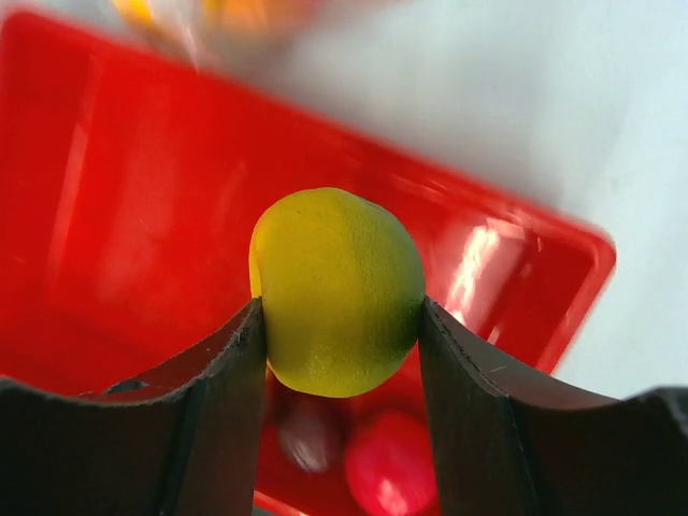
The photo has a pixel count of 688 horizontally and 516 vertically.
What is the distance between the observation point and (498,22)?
307 millimetres

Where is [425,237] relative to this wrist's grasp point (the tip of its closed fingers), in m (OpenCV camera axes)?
(0.062, -0.035, 0.189)

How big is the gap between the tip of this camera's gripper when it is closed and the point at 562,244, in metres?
0.20

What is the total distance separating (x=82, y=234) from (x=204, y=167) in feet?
0.45

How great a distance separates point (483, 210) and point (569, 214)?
0.07 m

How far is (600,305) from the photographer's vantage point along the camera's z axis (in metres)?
0.34

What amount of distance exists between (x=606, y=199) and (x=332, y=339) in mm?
286

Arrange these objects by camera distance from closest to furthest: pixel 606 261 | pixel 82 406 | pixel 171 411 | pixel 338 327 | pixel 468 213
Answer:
pixel 82 406 < pixel 171 411 < pixel 338 327 < pixel 606 261 < pixel 468 213

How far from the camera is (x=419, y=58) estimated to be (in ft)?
1.05

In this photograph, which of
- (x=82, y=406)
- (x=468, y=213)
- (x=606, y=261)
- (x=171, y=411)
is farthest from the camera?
(x=468, y=213)

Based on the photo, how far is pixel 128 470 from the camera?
0.187ft

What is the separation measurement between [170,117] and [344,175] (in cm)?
15.3

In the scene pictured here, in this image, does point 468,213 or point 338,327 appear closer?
point 338,327

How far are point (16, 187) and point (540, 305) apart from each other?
411 millimetres

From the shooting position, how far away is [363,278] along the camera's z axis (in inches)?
5.04

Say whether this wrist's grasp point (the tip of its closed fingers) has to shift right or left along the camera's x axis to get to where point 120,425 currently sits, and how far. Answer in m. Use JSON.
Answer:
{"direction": "left", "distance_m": 0.026}

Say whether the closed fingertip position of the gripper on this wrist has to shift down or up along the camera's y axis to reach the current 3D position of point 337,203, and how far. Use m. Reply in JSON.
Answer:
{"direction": "up", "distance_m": 0.035}

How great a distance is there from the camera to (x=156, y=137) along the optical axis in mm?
352

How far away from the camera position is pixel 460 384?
3.56 inches

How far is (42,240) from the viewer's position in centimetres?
37.2

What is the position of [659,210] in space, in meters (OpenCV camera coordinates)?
(0.234, -0.037, 0.315)

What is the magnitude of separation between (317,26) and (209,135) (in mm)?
122

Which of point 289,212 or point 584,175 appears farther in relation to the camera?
point 584,175

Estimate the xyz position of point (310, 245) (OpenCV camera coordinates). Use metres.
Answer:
(-0.012, -0.004, 0.130)

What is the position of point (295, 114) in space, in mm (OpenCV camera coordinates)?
(-35, -93, 270)

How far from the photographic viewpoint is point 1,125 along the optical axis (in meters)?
0.30

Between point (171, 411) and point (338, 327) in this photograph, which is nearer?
point (171, 411)
